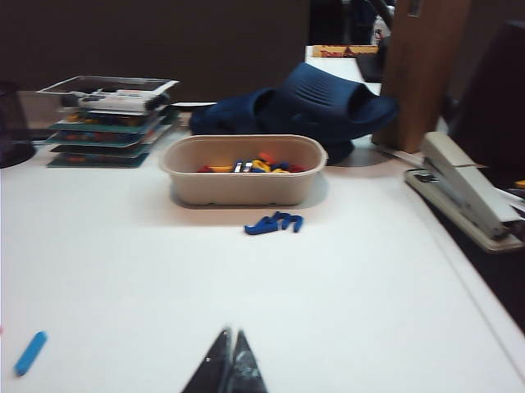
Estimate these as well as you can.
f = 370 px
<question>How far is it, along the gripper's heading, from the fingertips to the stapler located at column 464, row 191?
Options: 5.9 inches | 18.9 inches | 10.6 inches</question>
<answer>10.6 inches</answer>
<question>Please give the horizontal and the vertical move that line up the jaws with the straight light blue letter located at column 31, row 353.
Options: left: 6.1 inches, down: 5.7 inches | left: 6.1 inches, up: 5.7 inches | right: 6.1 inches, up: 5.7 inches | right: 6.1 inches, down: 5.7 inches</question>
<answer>left: 6.1 inches, down: 5.7 inches</answer>
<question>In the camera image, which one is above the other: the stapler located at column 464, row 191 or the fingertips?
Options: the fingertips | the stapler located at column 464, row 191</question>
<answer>the stapler located at column 464, row 191</answer>
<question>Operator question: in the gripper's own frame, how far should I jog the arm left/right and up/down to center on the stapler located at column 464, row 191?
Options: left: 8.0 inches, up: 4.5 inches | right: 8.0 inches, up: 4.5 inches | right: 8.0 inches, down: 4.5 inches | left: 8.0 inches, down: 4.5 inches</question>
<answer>right: 8.0 inches, down: 4.5 inches</answer>
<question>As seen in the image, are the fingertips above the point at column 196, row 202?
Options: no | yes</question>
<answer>no</answer>
